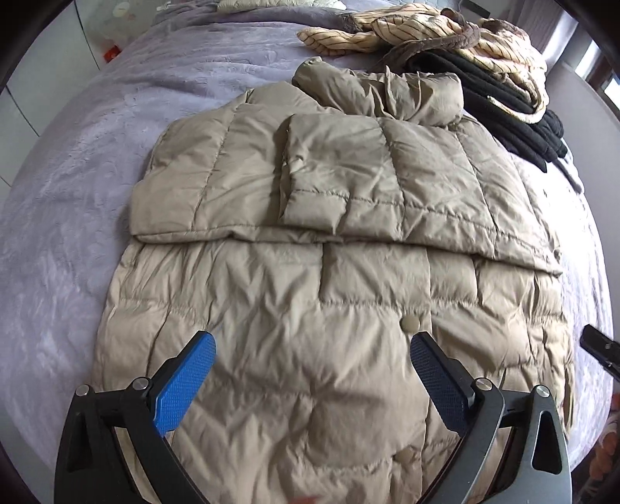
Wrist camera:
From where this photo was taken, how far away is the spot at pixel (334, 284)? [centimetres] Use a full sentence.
Along the camera's viewing axis, the spot at pixel (334, 284) is 17.5 cm out.
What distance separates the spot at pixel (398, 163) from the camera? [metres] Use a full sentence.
The estimated depth of the spot at pixel (398, 163) from the camera is 0.192 m.
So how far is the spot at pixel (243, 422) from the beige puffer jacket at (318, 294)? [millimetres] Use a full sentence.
Going straight from the spot at pixel (243, 422) to the beige puffer jacket at (318, 294) covers 110 mm.
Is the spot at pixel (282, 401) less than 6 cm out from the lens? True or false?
false
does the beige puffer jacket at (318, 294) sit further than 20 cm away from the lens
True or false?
false
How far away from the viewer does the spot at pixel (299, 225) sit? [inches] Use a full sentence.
Looking through the camera, the spot at pixel (299, 225) is about 7.0 in away.
